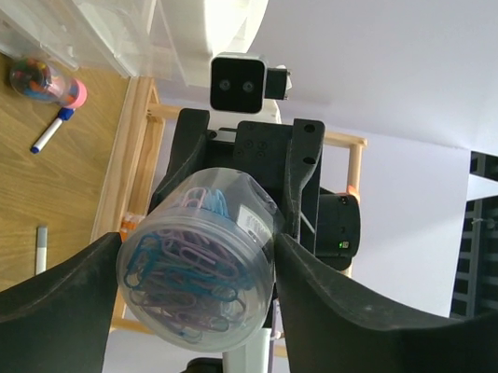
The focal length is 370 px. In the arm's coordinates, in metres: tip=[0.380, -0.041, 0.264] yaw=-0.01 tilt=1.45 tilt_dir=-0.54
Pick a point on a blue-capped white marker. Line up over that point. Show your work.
Blue-capped white marker: at (64, 114)
Spot straight below the gripper: left of the image
Offset right in the image ≈ 0.160 m
Offset up in the image ≈ -0.342 m
Image right, in the arm's axes = (cos(yaw), sin(yaw)) = (cos(-0.01), sin(-0.01)) = (1.000, -0.010)
Image up, in the arm's axes = (-sin(yaw), cos(yaw)) = (0.010, 1.000)
Move = offset right × image right + offset up × image up = 0.160 × (1.000, -0.010) + (-0.342) × (0.010, 1.000) = (0.157, -0.344) m
New position = tip + move = (0.380, -0.041) + (0.157, -0.344) = (0.537, -0.385) m
Distance to move = √(0.157² + (-0.344)²) = 0.378 m
Lined up to begin with (within 0.02 m)? 0.378 ≥ 0.02, so no
